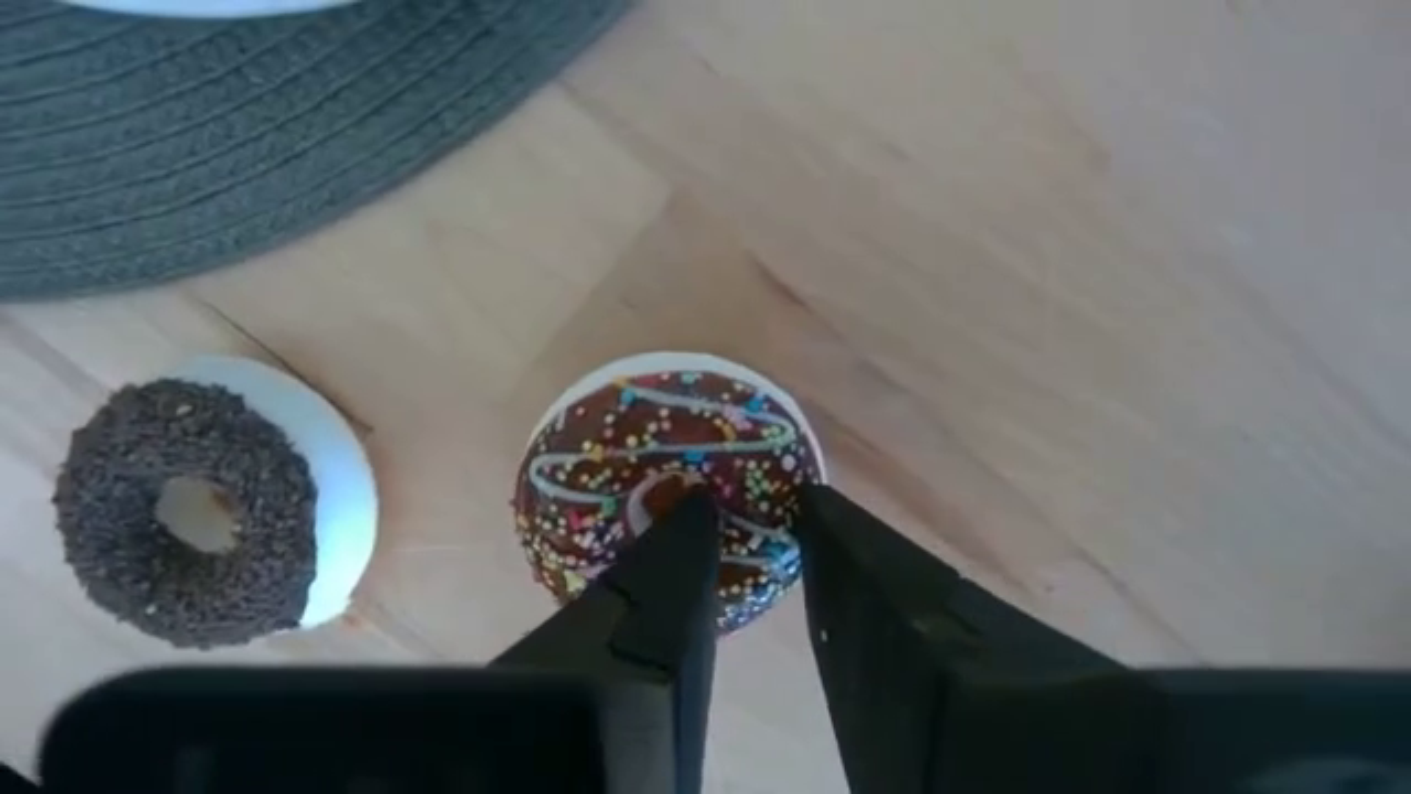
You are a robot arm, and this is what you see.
Depth estimate for the dark chocolate mini donut, please.
The dark chocolate mini donut appears at a camera distance of 0.116 m.
How wide does the hand have to open to take the dark chocolate mini donut?
The dark chocolate mini donut is roughly 0.041 m across.
